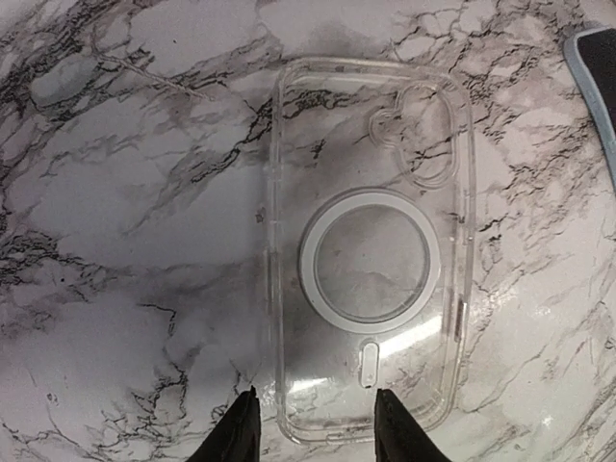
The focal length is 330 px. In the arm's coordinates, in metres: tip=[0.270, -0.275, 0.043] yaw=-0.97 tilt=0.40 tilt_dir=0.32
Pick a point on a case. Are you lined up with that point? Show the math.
Case: at (371, 221)
Spot straight below the gripper: (308, 366)
Offset right in the picture ≈ 0.025 m
Offset up in the picture ≈ 0.057 m
Picture right, in the arm's axes = (cos(yaw), sin(yaw)) = (cos(-0.97), sin(-0.97)) = (0.565, -0.825)
Picture up, in the arm's axes = (-sin(yaw), cos(yaw)) = (0.825, 0.565)
Move = offset right · picture right + offset up · picture up = 0.025 · (0.565, -0.825) + 0.057 · (0.825, 0.565) = (0.061, 0.012) m
Goal = tip + move = (0.270, -0.275) + (0.061, 0.012) = (0.331, -0.263) m
Distance to move = √(0.061² + 0.012²) = 0.062 m
Lined up (within 0.02 m)? 0.062 ≥ 0.02, so no
